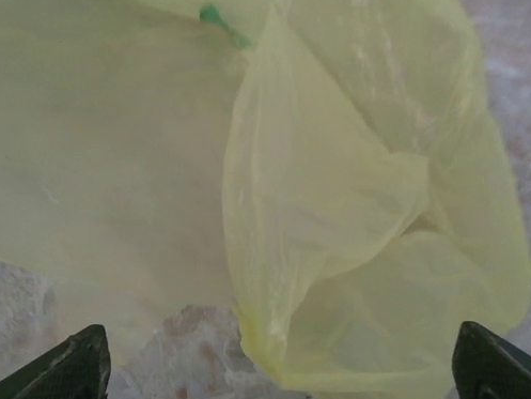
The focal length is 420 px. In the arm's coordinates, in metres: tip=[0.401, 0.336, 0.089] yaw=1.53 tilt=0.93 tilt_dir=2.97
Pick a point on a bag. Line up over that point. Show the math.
Bag: at (302, 181)
Spot straight below the gripper: (248, 370)
Error right in the picture ≈ 0.021 m
Error up in the picture ≈ 0.079 m
Picture right, in the arm's axes = (cos(yaw), sin(yaw)) = (cos(1.53), sin(1.53)) = (0.041, 0.999)
Picture up, in the arm's axes = (-sin(yaw), cos(yaw)) = (-0.999, 0.041)
Move = error right × picture right + error up × picture up = 0.021 × (0.041, 0.999) + 0.079 × (-0.999, 0.041) = (-0.078, 0.024) m
New position = tip + move = (0.401, 0.336) + (-0.078, 0.024) = (0.323, 0.360) m
Distance to move = √((-0.078)² + 0.024²) = 0.082 m
Lined up before the move (within 0.02 m)? 0.082 ≥ 0.02, so no
